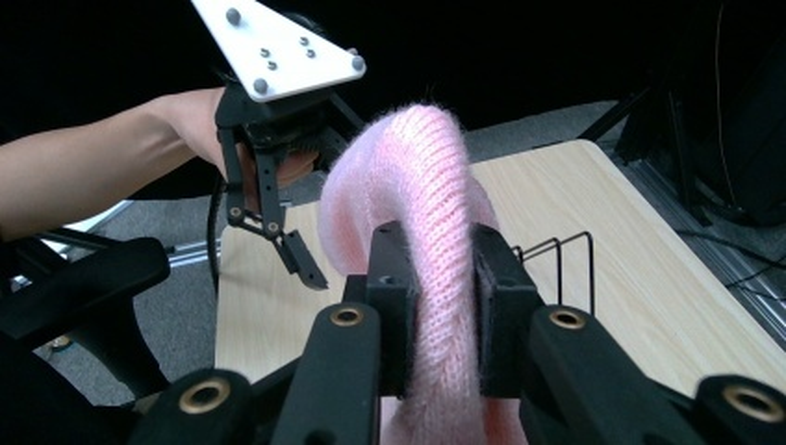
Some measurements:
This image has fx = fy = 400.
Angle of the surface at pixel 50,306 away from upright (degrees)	81
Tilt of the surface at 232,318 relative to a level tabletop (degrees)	0
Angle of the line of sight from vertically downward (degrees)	40
